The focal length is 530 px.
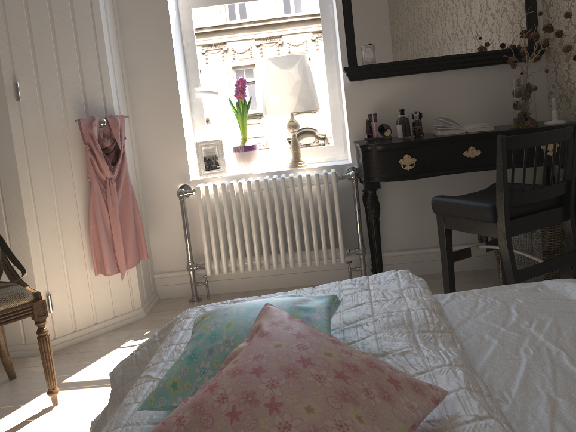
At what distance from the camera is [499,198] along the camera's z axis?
203 centimetres

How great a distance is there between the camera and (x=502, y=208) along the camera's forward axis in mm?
2031

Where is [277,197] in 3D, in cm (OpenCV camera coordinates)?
(-6, -11, 293)

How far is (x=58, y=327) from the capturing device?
2655mm

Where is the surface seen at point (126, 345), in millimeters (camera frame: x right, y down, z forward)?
(-781, 622, 2615)

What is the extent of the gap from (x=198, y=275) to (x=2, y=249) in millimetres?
1226

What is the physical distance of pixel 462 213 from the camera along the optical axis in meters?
2.20

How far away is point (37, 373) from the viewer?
2421mm

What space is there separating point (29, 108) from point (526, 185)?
7.63 feet

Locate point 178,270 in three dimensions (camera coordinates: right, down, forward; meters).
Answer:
(-0.65, 0.32, 3.20)

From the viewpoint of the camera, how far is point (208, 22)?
314cm

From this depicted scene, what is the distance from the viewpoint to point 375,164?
2.65 m

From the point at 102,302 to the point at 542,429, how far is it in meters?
2.35

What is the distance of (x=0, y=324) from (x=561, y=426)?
1.84 metres

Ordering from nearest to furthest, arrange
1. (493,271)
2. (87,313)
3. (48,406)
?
(48,406) < (87,313) < (493,271)

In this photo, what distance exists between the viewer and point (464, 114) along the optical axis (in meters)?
2.96

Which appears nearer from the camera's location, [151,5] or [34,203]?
[34,203]

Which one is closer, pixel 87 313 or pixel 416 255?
pixel 87 313

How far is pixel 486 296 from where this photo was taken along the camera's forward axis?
145cm

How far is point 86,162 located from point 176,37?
94cm

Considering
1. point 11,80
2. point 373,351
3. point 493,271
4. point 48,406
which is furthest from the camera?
point 493,271

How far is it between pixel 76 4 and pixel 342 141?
168cm

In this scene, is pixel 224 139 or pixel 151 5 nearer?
pixel 151 5
